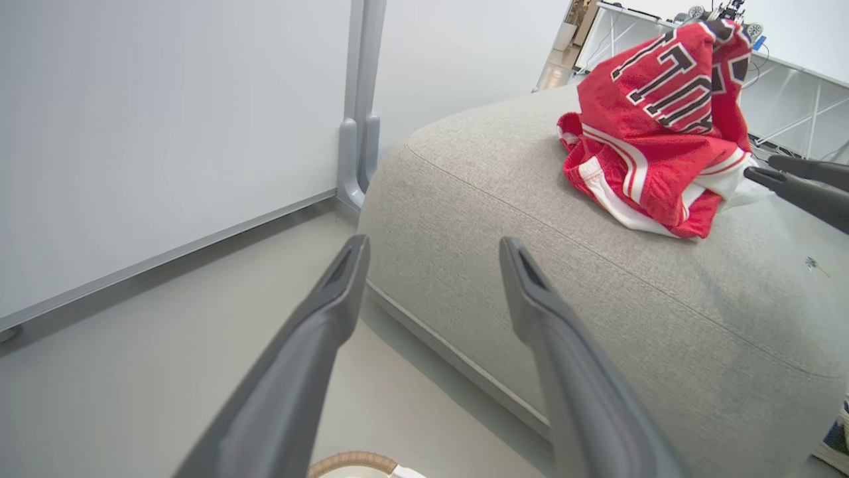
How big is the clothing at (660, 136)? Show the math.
True size ≈ 18.4 cm
Endpoints: (649, 40), (672, 235)
Apparent size = sqrt((672 - 649)^2 + (235 - 40)^2) = 196 px
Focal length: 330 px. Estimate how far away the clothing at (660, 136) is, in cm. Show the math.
Distance from the camera = focal length * true size / apparent size = 330 * 18.4 / 196 = 31.0 cm
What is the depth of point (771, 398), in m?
0.261
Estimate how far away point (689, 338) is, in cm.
28.2
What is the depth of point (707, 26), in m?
0.255
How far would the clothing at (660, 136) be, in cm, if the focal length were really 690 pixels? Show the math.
Distance from the camera = focal length * true size / apparent size = 690 * 18.4 / 196 = 64.8 cm
